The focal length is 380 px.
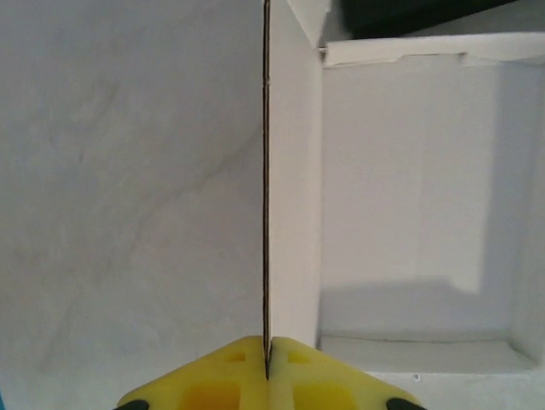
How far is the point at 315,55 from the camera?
0.870ft

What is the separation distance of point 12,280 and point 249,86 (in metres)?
0.370

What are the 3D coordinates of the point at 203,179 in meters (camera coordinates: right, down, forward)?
(-0.060, -0.022, 0.334)

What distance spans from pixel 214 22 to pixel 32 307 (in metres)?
0.376

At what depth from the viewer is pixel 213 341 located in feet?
1.155

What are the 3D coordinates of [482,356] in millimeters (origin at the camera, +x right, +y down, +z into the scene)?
(149, 108, 272)

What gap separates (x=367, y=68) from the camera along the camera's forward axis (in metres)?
0.271

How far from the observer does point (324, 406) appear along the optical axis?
0.072 meters

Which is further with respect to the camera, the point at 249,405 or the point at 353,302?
the point at 353,302

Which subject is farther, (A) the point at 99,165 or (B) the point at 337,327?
(A) the point at 99,165

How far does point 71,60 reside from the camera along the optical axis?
0.368 metres

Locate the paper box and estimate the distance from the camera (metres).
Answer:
(412, 173), 0.273 metres

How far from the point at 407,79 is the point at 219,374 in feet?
0.815

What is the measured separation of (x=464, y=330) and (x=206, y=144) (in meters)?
0.246

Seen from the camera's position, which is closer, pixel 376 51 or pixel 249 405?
pixel 249 405

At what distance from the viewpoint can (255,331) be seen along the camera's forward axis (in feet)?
1.099

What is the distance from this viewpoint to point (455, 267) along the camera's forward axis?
27.2 cm

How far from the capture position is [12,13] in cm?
38.7
